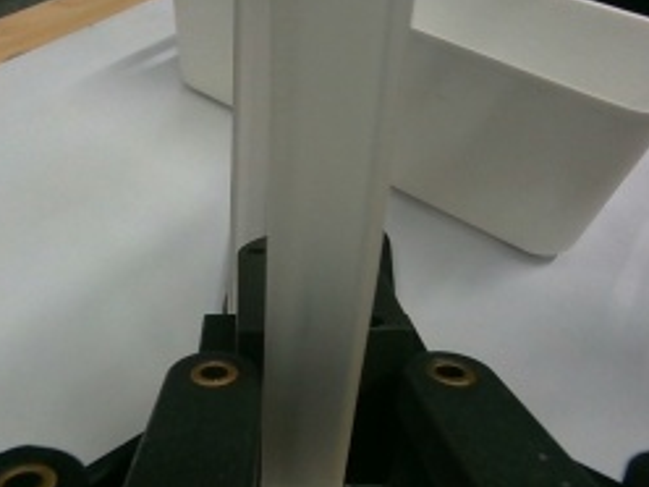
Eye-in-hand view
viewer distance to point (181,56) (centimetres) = 36.4
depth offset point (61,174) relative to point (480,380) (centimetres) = 22.9
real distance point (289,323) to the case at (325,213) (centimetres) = 1.5
